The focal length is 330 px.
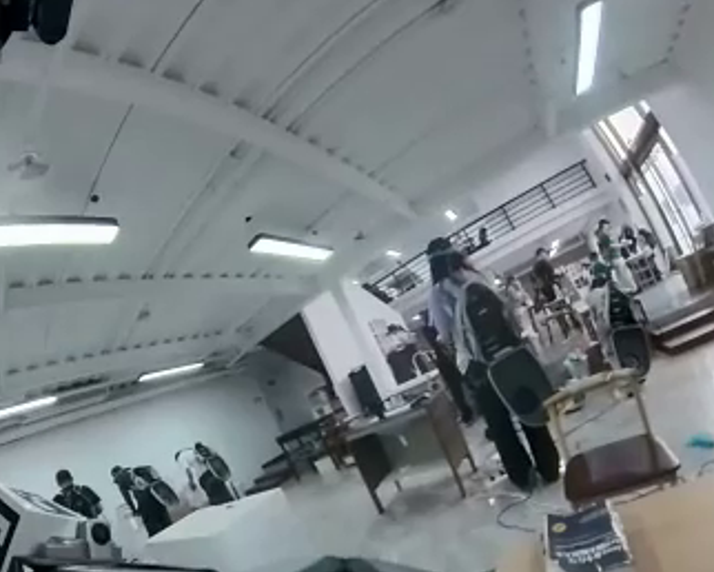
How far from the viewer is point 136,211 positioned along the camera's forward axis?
234.3cm

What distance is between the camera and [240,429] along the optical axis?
14.522 ft

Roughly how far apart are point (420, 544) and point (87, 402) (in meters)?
4.386

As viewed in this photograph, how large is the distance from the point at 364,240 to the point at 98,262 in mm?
3254

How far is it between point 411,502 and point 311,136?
3061mm

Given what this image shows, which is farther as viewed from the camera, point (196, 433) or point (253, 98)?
point (196, 433)

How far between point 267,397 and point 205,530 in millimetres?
3076

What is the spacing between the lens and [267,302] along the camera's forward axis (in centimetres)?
491.1

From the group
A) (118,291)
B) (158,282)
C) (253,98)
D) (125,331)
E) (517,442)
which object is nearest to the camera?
(517,442)

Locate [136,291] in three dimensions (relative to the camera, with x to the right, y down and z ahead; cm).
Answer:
(-214.5, -5.3, 298.7)

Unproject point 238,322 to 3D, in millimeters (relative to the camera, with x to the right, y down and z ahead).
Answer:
(-1721, 478, 4724)

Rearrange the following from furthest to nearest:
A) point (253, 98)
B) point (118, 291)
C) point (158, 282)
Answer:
1. point (158, 282)
2. point (118, 291)
3. point (253, 98)

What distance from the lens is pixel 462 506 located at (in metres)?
1.891

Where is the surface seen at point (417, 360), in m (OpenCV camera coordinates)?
(0.894, 1.047, 4.748)

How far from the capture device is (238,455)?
4208mm

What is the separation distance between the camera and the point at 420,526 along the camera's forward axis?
6.096 ft

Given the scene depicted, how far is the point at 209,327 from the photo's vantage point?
4611mm

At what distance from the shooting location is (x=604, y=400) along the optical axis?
2585 mm

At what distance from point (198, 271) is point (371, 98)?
95.44 inches

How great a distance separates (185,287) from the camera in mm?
3487

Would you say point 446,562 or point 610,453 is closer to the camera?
point 610,453

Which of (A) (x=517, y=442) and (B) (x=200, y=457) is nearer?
(A) (x=517, y=442)

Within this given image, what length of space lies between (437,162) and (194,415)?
4.532 m
